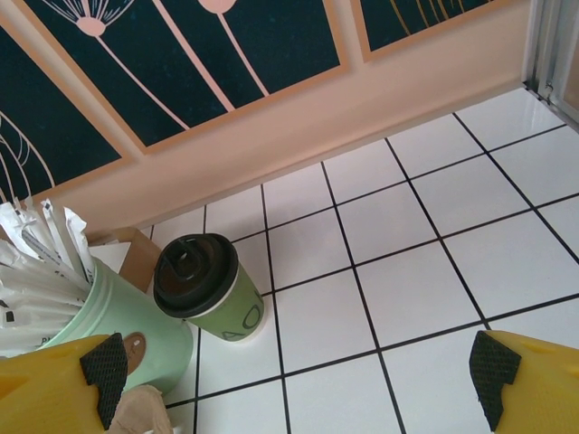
**I need the width of the dark green paper cup located at 204,287.
A) 2 cm
B) 18 cm
C) 8 cm
D) 4 cm**
C

**The dark green paper cup located at 204,287: how long?
A) 25 cm
B) 6 cm
C) 12 cm**
C

